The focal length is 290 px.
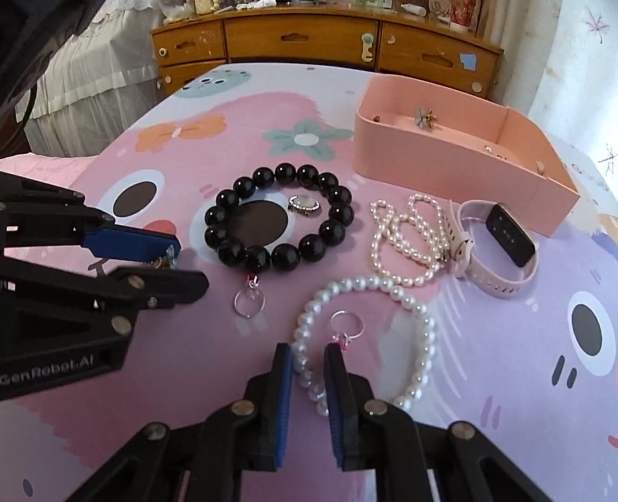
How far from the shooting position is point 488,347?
0.126m

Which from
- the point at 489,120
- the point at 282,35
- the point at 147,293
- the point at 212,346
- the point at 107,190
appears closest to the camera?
the point at 147,293

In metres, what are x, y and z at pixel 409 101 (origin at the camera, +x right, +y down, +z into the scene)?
(0.102, -0.154, 0.254)

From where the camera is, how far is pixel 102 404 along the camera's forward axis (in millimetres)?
106

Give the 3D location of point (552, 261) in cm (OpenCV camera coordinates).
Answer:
(18.3, 0.3, 16.1)

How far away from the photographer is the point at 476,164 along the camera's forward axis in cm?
16.2

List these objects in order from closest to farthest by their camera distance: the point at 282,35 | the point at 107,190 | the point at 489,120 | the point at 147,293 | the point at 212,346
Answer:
the point at 147,293 → the point at 212,346 → the point at 107,190 → the point at 489,120 → the point at 282,35

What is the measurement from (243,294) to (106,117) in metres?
1.410

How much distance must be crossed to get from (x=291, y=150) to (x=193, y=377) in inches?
7.18

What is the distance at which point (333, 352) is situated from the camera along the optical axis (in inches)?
4.30

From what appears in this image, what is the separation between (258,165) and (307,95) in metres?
0.151

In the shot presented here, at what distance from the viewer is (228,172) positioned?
21.2 cm

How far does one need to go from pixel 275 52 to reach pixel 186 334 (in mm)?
915

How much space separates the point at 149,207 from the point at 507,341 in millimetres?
253

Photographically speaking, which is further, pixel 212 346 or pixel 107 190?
pixel 107 190

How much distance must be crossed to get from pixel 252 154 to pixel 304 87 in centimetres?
16.2

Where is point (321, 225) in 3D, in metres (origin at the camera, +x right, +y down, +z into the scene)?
(0.007, -0.015, 0.161)

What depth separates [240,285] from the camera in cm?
15.1

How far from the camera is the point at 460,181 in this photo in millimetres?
178

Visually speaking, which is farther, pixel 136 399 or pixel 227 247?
pixel 227 247

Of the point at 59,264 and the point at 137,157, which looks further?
the point at 137,157

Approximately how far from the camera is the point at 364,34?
2.064 ft

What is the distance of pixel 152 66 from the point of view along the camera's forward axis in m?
0.909
